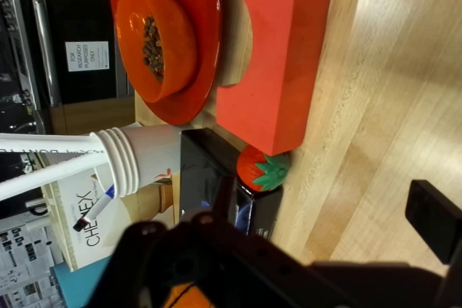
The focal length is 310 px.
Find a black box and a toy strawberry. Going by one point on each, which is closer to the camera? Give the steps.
Black box: pixel (208, 154), depth: about 33.3 cm
Toy strawberry: pixel (262, 169), depth: about 26.5 cm
Compare the depths: 26.5 < 33.3
Closer: toy strawberry
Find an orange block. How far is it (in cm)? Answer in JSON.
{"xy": [262, 105], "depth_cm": 24.3}
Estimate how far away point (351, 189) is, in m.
0.244
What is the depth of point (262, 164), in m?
0.265
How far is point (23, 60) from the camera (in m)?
2.109
